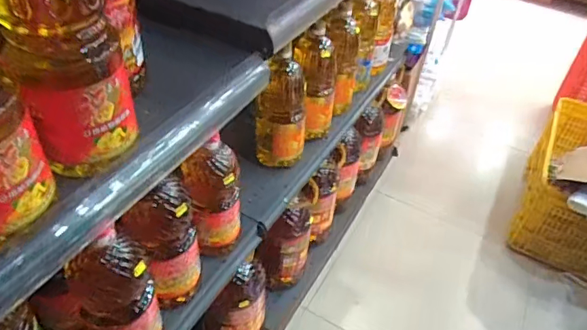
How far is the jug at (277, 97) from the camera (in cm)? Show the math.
Endpoints: (288, 43), (287, 166)
True span: about 27.1 cm
Span in pixels = sqrt((288 - 287)^2 + (166 - 43)^2) = 123 px
Focal length: about 480 px
Depth = focal length * true span / span in pixels = 480 * 27.1 / 123 = 105.8 cm
